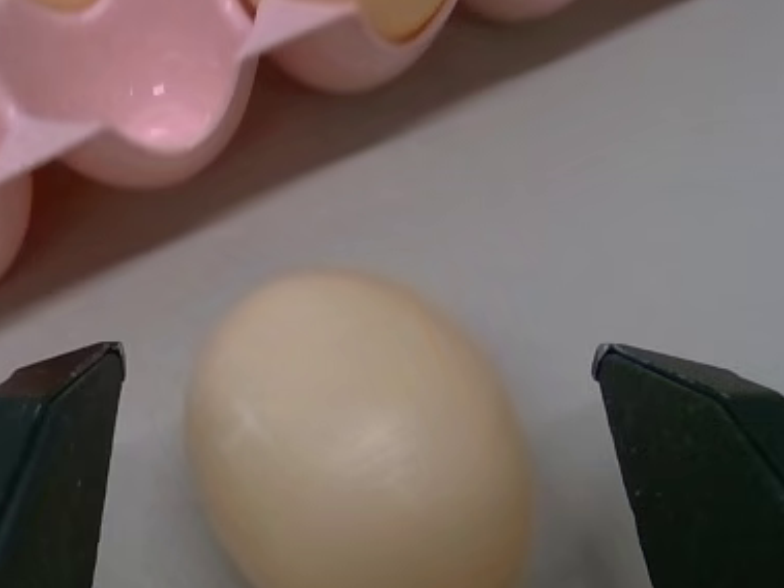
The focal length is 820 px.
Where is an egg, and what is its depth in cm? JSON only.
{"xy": [360, 462], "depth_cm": 8.4}
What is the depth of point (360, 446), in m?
0.09
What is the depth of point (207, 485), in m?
0.10
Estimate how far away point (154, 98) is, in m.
0.15
